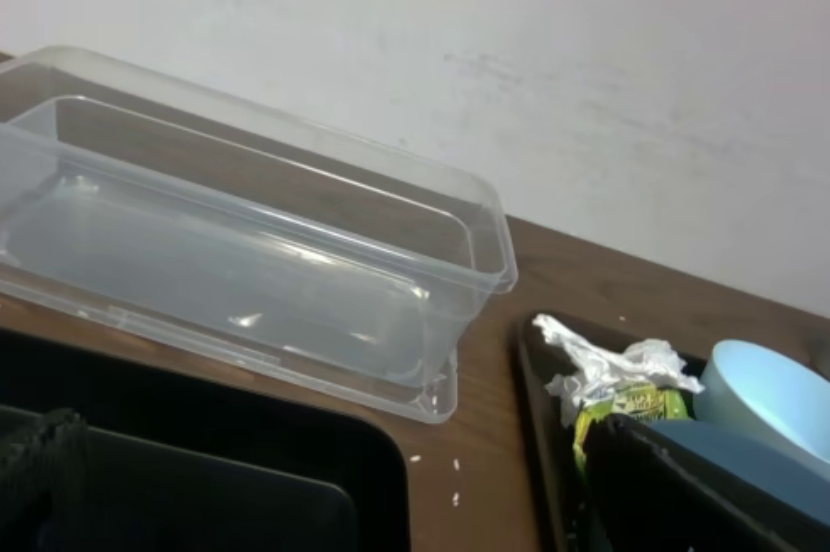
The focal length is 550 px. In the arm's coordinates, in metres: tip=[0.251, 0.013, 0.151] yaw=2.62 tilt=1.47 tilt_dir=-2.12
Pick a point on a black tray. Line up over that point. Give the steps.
Black tray: pixel (236, 469)
Where the gripper would land: below the image
Offset right in the image ~ -0.004 m
Offset up in the image ~ 0.105 m
Image right, in the arm's axes = (cos(yaw), sin(yaw)) = (cos(2.62), sin(2.62)) = (-0.867, 0.498)
Image up, in the arm's axes = (-sin(yaw), cos(yaw)) = (-0.498, -0.867)
Move = offset right * image right + offset up * image up = -0.004 * (-0.867, 0.498) + 0.105 * (-0.498, -0.867) = (-0.049, -0.093) m
Goal = tip + move = (0.251, 0.013) + (-0.049, -0.093) = (0.202, -0.080) m
Distance to move = sqrt((-0.049)**2 + (-0.093)**2) = 0.105 m
Lined up before moving (within 0.02 m)? 0.105 >= 0.02, so no
